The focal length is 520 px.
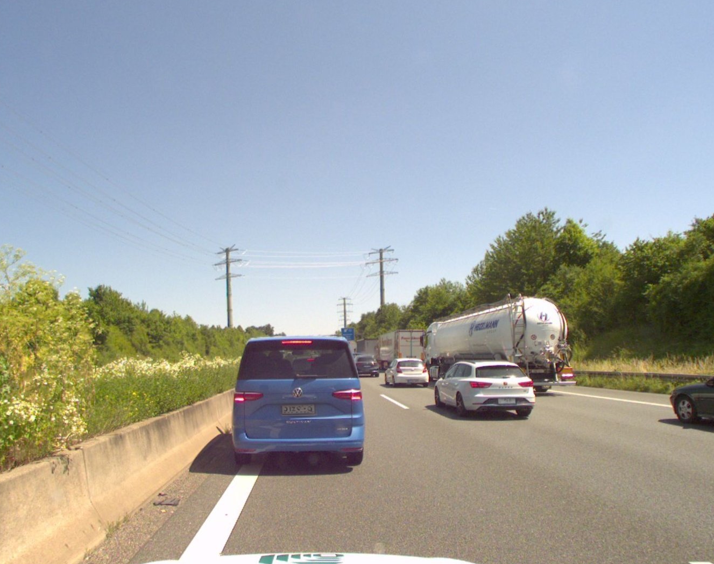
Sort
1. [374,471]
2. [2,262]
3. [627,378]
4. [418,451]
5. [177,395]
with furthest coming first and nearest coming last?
1. [627,378]
2. [418,451]
3. [177,395]
4. [374,471]
5. [2,262]

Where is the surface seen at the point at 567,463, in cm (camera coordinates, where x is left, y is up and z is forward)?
(-291, -256, 749)

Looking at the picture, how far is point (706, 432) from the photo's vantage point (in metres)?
10.6

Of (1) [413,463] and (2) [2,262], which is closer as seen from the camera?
(2) [2,262]

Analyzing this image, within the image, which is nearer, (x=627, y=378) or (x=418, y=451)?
(x=418, y=451)

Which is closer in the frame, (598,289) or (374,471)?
(374,471)

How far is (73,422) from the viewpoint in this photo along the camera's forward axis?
155 inches

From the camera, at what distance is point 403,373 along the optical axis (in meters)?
26.2

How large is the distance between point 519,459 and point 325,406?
3.03 m

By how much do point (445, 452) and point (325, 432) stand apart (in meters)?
2.46

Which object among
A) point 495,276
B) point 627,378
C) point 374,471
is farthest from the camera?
point 495,276

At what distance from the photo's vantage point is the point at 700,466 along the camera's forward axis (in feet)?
24.1

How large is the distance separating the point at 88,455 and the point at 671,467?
23.6 feet

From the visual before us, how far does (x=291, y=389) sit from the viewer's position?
6.77 m

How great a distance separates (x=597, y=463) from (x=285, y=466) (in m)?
4.40

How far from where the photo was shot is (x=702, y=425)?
11.4 metres

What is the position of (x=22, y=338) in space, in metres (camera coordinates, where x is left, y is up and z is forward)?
(2.98, -0.48, 4.27)

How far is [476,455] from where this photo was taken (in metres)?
8.22

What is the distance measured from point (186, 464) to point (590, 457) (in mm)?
5876

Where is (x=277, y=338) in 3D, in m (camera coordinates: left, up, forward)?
(1.15, -0.79, 7.13)

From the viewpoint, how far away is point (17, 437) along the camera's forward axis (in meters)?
3.56

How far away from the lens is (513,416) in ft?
43.8

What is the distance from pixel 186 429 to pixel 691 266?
29.6 m
